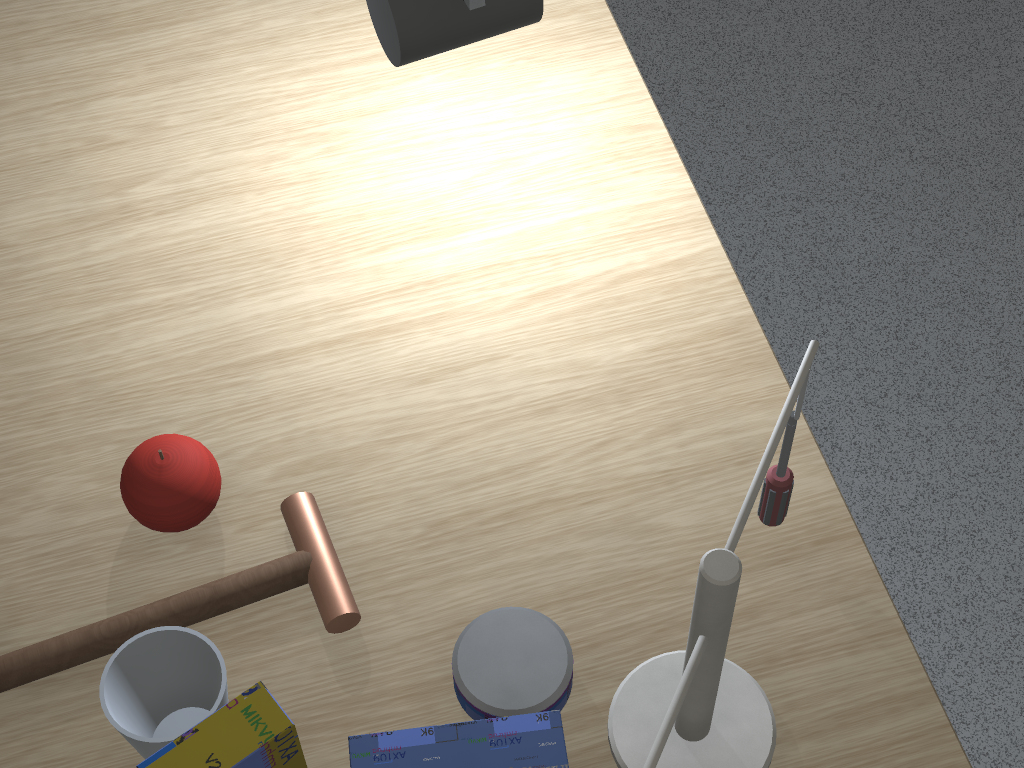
camera proximity the spot at [839, 470] vs the screwdriver at [778, 483]: The screwdriver at [778, 483].
depth to the cup at [162, 686]: 113.9 cm.
depth reading for the spot at [780, 679]: 117.6 cm.
3D dist the spot at [94, 543] to the cup at [162, 686]: 16.0 cm.
line length the can at [512, 664] to the spot at [839, 470]: 132.1 cm.
dist the screwdriver at [778, 483] to the hammer at [206, 601]: 41.9 cm.
